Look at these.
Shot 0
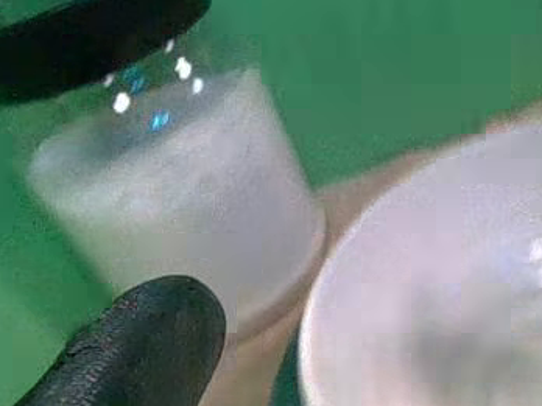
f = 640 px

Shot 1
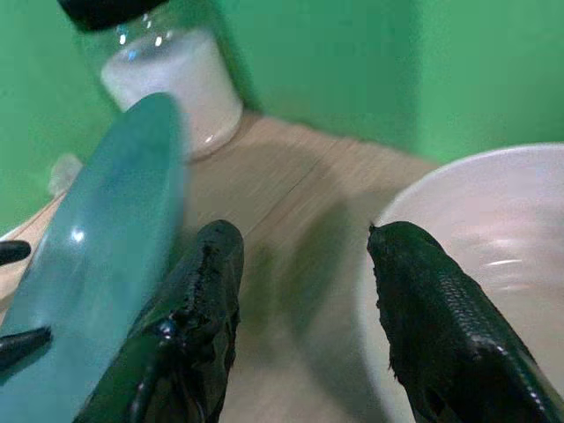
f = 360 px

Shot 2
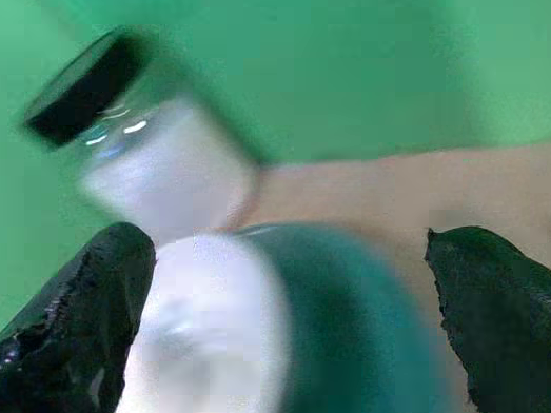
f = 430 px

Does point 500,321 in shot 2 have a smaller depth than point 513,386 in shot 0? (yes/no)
Yes
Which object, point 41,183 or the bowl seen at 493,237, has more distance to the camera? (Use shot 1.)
Point 41,183
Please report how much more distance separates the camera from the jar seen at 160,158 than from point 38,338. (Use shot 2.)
232 millimeters
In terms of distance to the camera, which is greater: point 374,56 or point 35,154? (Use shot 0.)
Point 374,56
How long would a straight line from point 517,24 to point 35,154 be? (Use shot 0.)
242 millimeters
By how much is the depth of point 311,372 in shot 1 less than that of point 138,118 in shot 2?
99 millimeters
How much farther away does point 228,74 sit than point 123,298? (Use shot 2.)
209 millimeters
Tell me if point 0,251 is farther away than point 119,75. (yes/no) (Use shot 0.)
Yes
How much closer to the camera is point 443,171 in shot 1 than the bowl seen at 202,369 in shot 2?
37 millimeters
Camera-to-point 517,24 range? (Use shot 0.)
332 millimeters
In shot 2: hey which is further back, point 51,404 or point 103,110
Point 103,110
